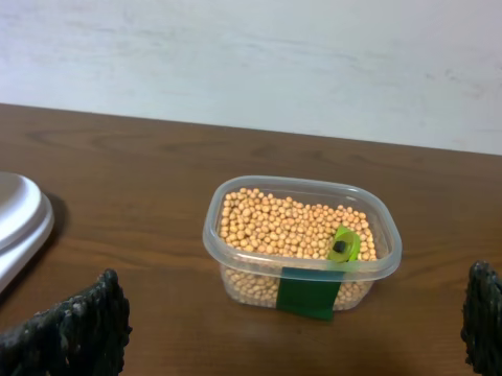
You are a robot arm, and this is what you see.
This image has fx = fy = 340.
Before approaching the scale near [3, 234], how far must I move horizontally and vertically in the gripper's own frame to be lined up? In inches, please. Left: 9.2 in / down: 3.1 in
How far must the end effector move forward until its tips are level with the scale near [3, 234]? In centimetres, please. 15.9 cm
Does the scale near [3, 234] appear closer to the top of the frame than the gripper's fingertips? Yes
